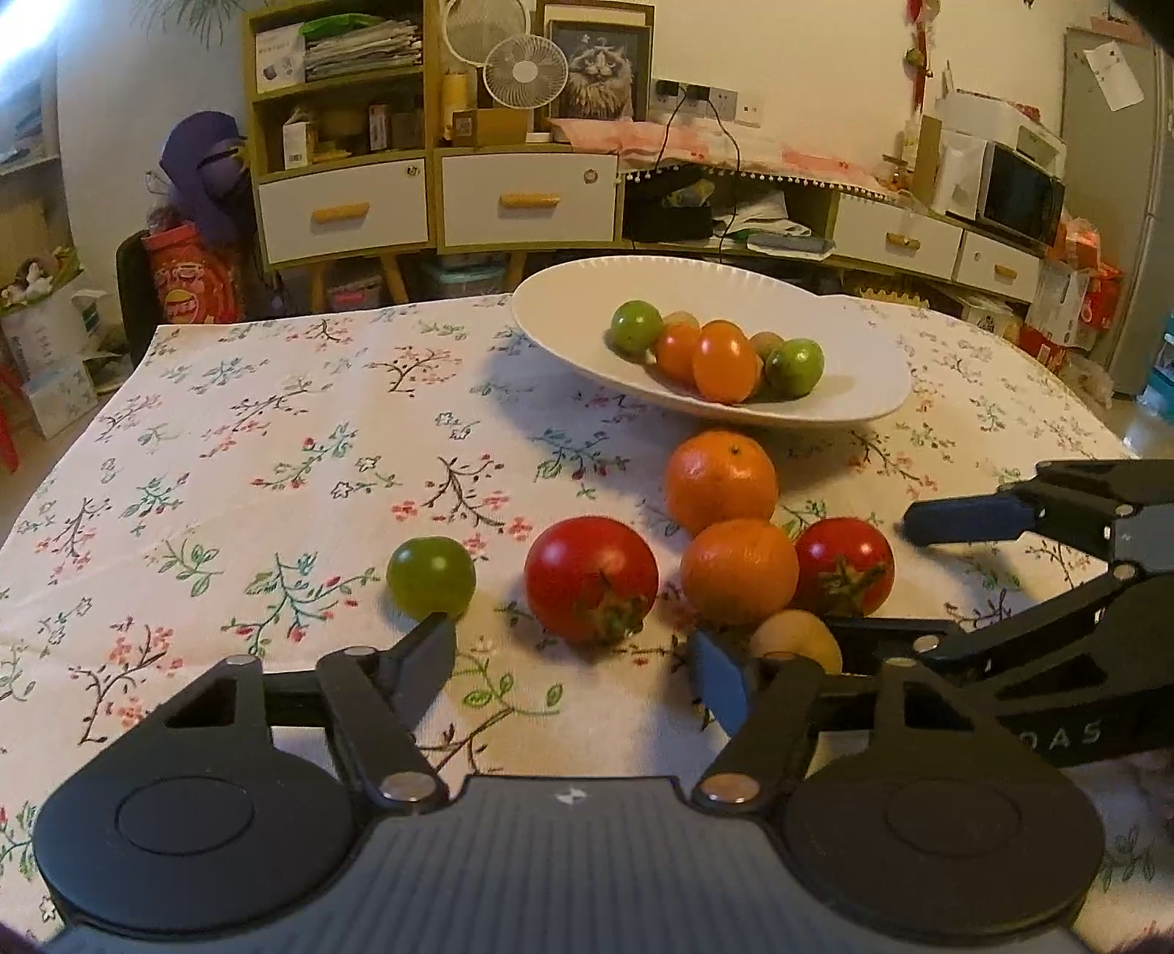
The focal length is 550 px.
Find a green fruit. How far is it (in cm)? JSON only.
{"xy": [431, 575], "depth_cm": 15.7}
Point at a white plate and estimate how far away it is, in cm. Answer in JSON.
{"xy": [866, 381], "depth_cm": 24.7}
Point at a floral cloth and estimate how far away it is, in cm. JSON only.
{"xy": [256, 478], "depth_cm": 21.6}
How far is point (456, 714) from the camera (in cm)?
14.4
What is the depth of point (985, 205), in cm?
103.8
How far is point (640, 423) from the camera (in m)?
0.252
